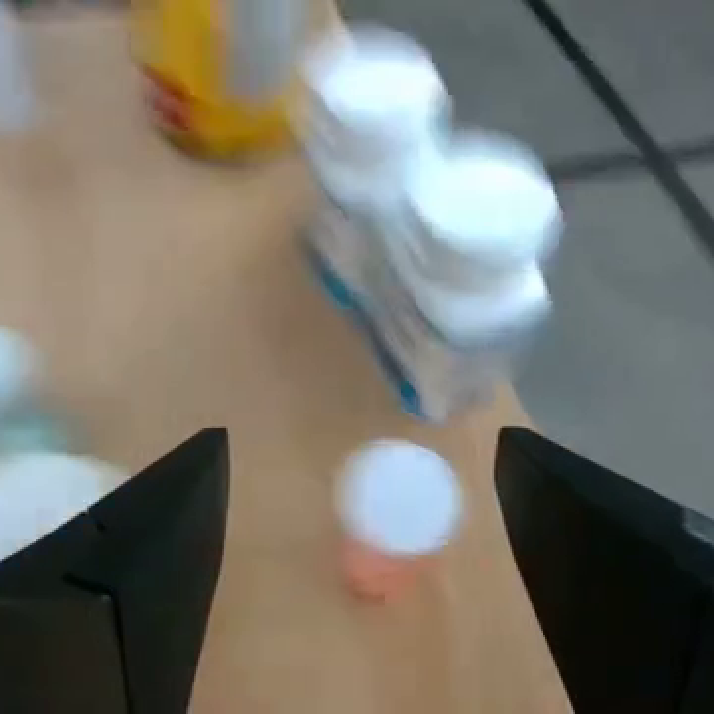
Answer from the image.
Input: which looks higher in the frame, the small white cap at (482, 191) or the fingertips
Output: the small white cap at (482, 191)
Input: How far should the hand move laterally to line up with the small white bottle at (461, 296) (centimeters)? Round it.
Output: right 3 cm
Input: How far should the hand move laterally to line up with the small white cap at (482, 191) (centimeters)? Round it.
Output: right 3 cm
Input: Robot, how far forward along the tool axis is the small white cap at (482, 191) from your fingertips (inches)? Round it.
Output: ~3 in
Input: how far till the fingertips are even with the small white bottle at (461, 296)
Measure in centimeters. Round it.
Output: ~8 cm
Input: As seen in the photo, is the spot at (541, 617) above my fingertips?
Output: no
